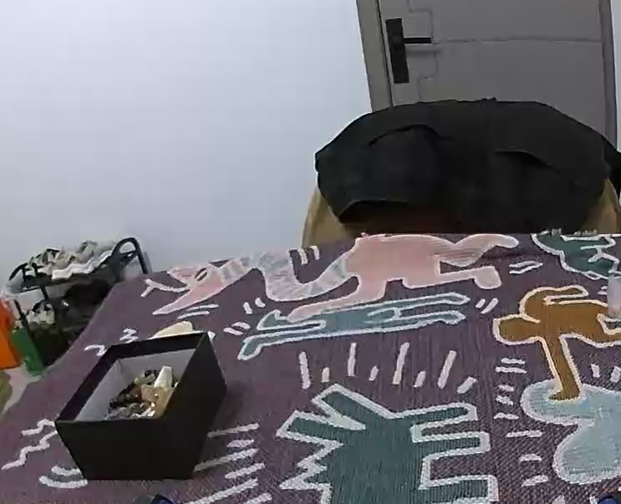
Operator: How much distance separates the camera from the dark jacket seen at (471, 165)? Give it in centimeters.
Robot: 78.9
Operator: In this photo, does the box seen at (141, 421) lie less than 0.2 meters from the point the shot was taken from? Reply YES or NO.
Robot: NO
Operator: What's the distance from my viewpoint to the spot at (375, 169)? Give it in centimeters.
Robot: 80.9
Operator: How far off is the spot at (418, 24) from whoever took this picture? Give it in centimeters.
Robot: 165.3
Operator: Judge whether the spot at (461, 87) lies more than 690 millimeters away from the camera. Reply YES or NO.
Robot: YES
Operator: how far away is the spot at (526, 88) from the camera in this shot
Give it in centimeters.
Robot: 167.1
